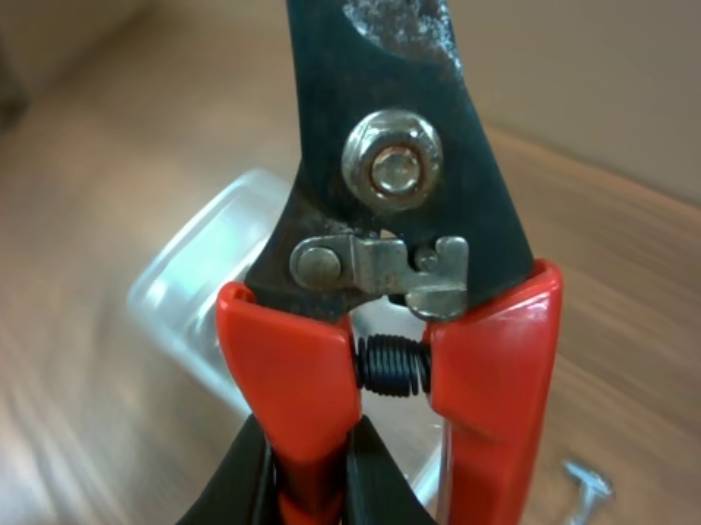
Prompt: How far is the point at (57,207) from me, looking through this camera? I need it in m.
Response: 0.598

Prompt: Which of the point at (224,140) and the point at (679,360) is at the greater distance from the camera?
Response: point at (224,140)

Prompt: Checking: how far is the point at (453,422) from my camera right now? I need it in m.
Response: 0.081

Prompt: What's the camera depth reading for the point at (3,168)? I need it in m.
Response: 0.643

